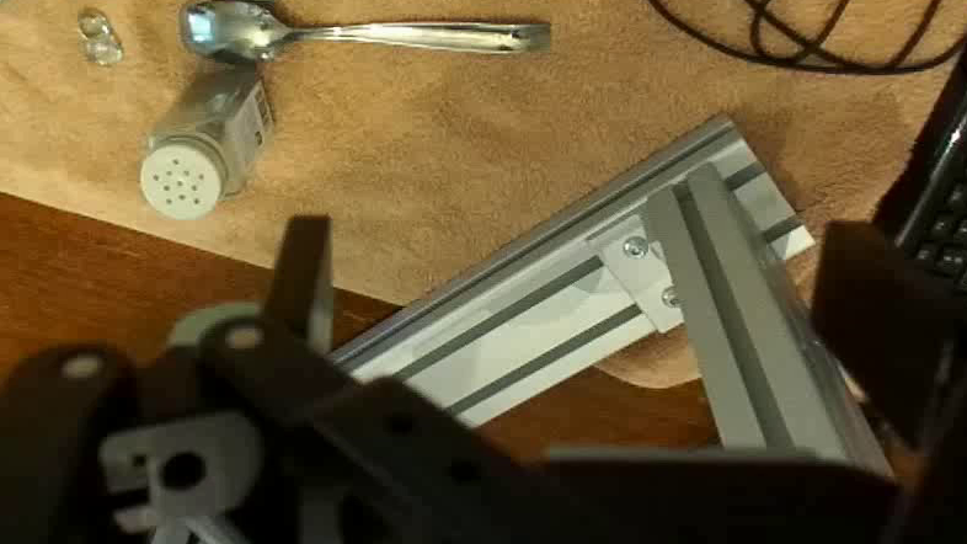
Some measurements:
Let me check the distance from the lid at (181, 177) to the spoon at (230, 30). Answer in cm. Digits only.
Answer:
11
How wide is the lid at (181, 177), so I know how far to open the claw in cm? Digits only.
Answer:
4
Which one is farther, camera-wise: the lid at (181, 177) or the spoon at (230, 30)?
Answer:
spoon
